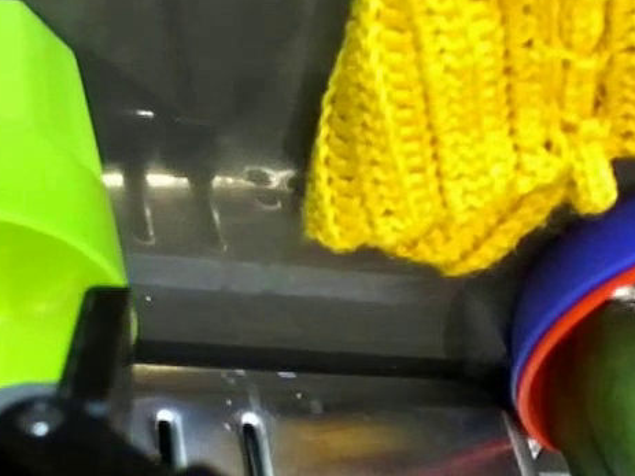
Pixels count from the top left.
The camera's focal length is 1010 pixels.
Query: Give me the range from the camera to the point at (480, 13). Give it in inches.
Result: 11.5 in
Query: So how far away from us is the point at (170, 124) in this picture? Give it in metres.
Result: 0.344 m
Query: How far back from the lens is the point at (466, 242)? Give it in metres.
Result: 0.387 m
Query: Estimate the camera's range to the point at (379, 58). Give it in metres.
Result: 0.303 m
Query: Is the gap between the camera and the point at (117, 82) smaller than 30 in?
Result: yes
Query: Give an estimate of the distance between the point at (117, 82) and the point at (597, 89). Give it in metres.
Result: 0.155 m
